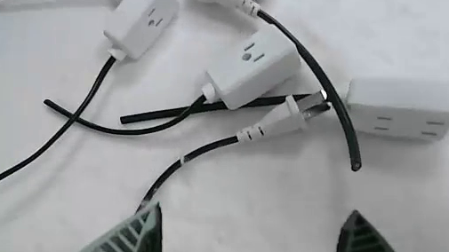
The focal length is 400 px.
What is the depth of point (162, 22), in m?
0.231
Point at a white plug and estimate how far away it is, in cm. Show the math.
Location: (413, 108)
Endpoints: (402, 136), (405, 78)
Size in the image = sqrt((405 - 402)^2 + (136 - 78)^2) = 58 px
Actual size ≈ 2.7 cm
Depth = focal length * actual size / size in the image = 400 * 2.7 / 58 = 18.6 cm
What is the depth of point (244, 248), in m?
0.204
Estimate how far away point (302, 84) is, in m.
0.210
